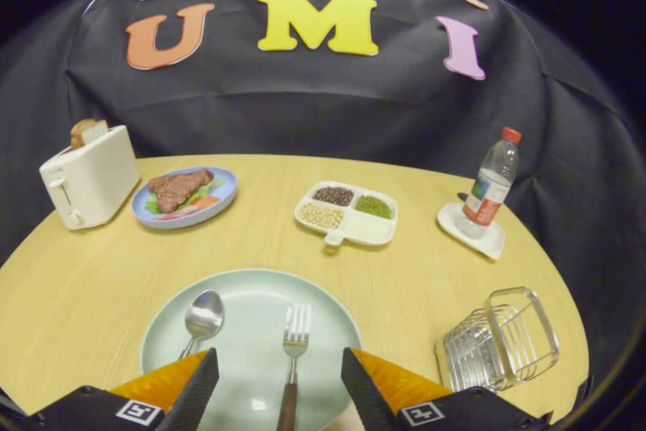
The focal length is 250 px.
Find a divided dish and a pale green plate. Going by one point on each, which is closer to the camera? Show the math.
Divided dish: pixel (346, 212), depth ≈ 38.2 cm
Pale green plate: pixel (251, 300), depth ≈ 25.8 cm
Compare the depths: 25.8 < 38.2
Answer: pale green plate
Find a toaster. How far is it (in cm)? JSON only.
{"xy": [91, 178], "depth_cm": 29.9}
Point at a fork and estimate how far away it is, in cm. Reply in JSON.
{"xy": [290, 379], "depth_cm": 18.7}
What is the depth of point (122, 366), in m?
0.181
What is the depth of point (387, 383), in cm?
9.3
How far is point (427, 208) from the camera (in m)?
0.432
